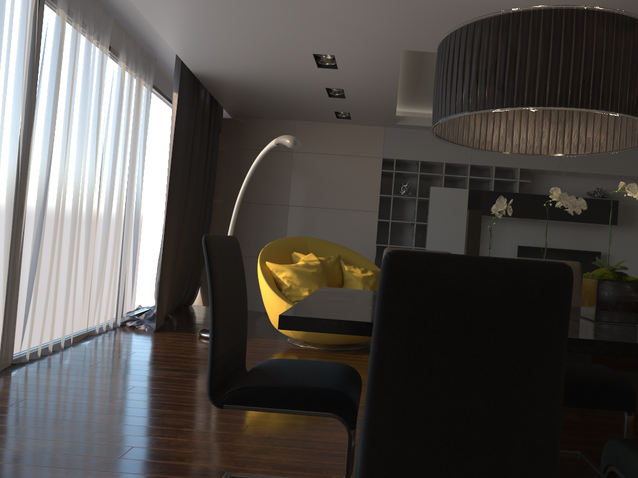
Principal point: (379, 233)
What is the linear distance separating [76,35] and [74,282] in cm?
184

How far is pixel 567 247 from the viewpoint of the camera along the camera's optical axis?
738 centimetres

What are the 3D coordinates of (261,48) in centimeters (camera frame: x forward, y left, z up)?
(448, 96, 151)

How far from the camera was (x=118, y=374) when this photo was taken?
358 centimetres

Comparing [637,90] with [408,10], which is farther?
[408,10]

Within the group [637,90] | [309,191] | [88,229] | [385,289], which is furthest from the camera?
[309,191]

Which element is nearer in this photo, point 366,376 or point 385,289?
point 385,289

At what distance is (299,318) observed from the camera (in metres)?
1.49

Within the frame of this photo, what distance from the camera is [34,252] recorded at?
360cm

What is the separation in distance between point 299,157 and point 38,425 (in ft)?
16.0

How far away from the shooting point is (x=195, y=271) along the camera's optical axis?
6.77 m

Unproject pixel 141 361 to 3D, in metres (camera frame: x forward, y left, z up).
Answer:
(3.96, 1.72, -0.93)

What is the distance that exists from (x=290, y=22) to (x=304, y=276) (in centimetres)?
218

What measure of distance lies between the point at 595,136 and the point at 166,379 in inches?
117

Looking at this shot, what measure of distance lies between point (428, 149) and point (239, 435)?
5.03 metres

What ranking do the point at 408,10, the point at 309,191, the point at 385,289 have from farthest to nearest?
1. the point at 309,191
2. the point at 408,10
3. the point at 385,289

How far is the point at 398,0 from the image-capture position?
3407mm

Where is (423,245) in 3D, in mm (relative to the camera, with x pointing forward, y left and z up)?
(7376, -601, -161)

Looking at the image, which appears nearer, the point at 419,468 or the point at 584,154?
the point at 419,468

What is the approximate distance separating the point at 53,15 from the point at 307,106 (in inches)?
116

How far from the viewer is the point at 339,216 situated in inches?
277

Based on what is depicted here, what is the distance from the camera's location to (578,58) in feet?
5.28

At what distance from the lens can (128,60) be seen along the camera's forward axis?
5.00m
